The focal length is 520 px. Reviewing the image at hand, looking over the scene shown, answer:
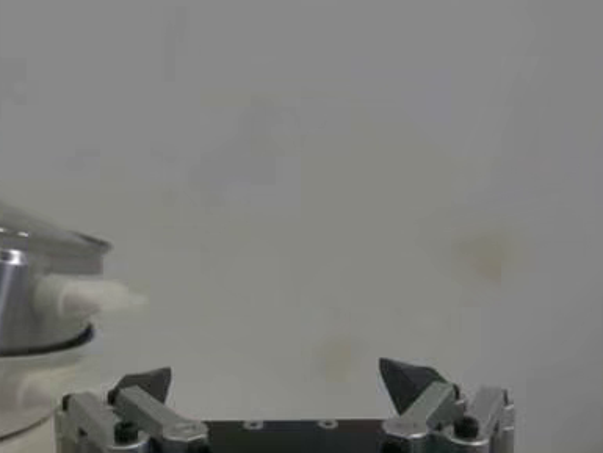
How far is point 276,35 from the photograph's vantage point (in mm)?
721

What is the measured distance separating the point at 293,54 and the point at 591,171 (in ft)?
1.40

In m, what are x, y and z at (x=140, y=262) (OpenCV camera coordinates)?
(-0.226, 0.050, 0.703)

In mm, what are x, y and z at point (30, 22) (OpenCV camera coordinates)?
(-388, -292, 717)

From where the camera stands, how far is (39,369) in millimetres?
312

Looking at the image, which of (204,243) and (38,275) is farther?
(204,243)

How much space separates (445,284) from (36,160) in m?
0.59

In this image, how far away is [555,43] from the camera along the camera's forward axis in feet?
2.35

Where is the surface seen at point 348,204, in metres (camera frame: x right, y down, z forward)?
(0.062, -0.029, 0.715)

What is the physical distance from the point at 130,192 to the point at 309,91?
0.28 m

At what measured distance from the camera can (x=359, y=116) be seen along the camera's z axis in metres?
0.71

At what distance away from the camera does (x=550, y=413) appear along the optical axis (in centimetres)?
72.2

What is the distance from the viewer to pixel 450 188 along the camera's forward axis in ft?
2.35

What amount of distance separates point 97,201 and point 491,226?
540 millimetres

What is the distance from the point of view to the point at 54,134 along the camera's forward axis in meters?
0.71

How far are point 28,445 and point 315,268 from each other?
17.68 inches

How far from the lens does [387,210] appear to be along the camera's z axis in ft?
2.35

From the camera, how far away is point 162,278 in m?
0.70

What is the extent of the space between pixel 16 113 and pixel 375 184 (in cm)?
51.4

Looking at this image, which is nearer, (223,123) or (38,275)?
(38,275)
